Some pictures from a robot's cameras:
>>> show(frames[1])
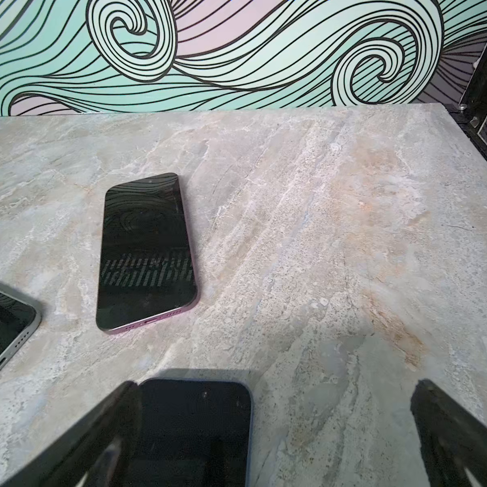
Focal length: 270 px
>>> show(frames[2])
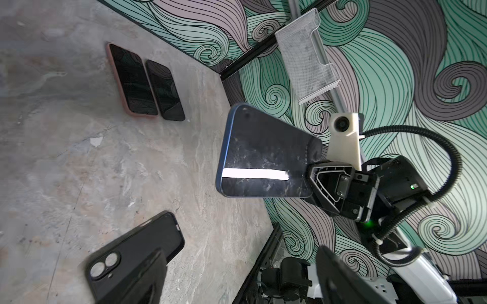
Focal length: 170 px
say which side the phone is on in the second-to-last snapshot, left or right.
Left
